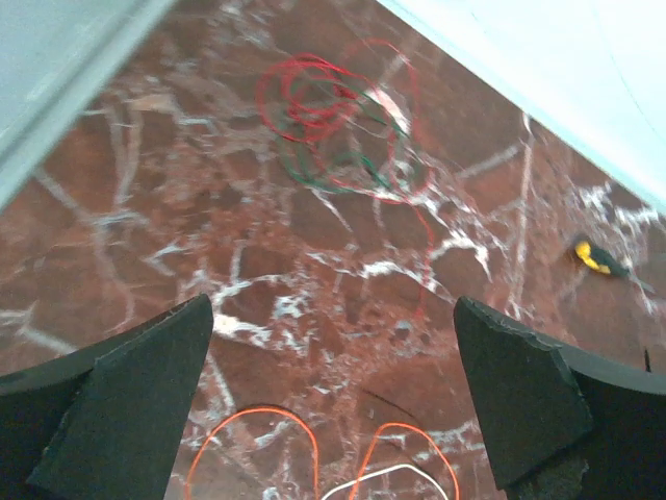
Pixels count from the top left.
Query: How much extra depth does the spot at 640,199 have over the spot at 178,238?
Result: 22.6 centimeters
Query: How much extra depth does the spot at 532,115 have over the spot at 83,81?
Result: 18.4 centimeters
Query: Find the depth of the spot at 276,174.
Result: 38.7 centimeters
Query: What distance separates the spot at 497,15 from the camera?
Result: 46.6 centimeters
Query: How far does the spot at 276,174 sit from the spot at 497,15?
Result: 32.5 centimeters
Query: Camera distance of the spot at 257,121?
Result: 39.1 centimeters
